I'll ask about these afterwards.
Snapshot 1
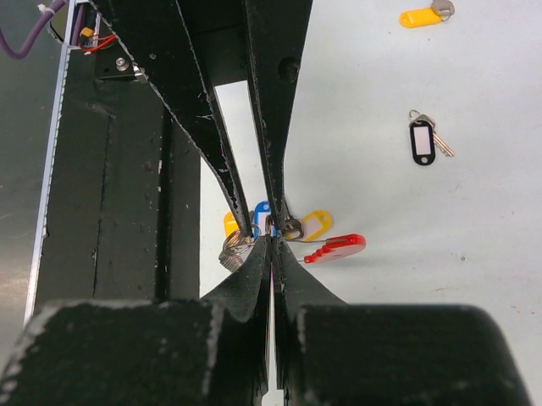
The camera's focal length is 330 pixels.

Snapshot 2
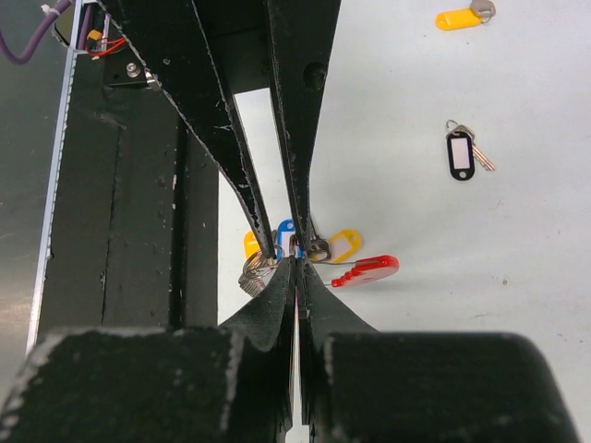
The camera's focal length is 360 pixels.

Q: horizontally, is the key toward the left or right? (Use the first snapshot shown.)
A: Right.
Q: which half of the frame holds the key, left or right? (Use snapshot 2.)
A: Right.
